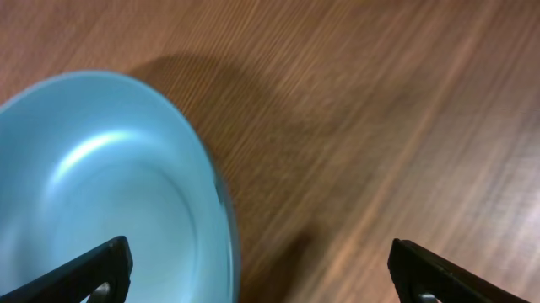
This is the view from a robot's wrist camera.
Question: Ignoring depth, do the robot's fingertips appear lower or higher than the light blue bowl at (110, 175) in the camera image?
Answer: Lower.

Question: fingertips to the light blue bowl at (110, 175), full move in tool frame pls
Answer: Left by 11.1 centimeters; down by 2.4 centimeters; forward by 9.3 centimeters.

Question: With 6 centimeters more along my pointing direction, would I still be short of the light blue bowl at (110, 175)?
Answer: Yes.

